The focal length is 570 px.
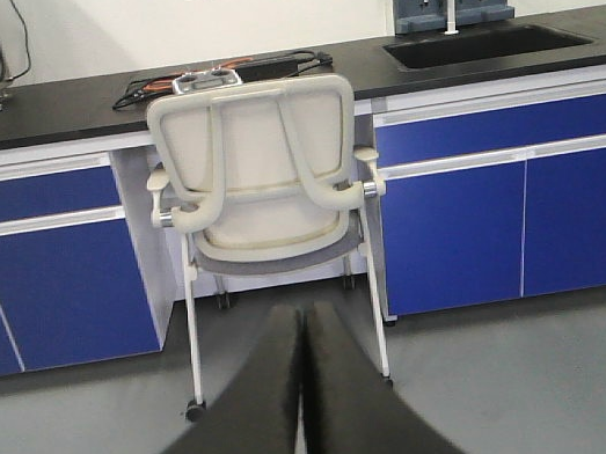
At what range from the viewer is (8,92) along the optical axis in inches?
73.52

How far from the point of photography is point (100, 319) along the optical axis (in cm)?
158.7

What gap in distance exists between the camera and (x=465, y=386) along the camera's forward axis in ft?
5.255

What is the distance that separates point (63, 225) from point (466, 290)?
1.104 m

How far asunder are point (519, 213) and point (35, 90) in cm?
153.6

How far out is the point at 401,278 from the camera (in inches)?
63.27

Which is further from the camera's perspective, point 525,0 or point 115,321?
point 525,0

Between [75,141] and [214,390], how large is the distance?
760mm

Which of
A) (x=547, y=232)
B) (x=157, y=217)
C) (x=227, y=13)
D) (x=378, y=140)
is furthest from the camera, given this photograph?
(x=227, y=13)

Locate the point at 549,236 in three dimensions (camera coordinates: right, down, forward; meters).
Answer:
(0.678, 0.026, 1.584)

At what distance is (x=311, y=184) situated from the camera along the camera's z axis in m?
1.232

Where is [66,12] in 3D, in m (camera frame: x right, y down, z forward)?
(-0.783, -0.713, 1.871)

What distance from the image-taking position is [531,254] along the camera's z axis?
1.606 metres

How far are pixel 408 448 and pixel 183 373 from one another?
1680 millimetres

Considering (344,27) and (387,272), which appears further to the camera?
(344,27)

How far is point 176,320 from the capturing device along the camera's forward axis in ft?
6.245

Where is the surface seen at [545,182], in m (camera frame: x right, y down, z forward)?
(0.635, -0.118, 1.505)

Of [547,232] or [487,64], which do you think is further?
[547,232]

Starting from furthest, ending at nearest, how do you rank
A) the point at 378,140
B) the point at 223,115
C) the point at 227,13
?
1. the point at 227,13
2. the point at 378,140
3. the point at 223,115

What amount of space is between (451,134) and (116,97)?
92.6 cm

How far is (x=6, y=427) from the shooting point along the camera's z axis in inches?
61.53

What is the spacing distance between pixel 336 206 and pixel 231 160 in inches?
10.11

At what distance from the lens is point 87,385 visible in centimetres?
167.6
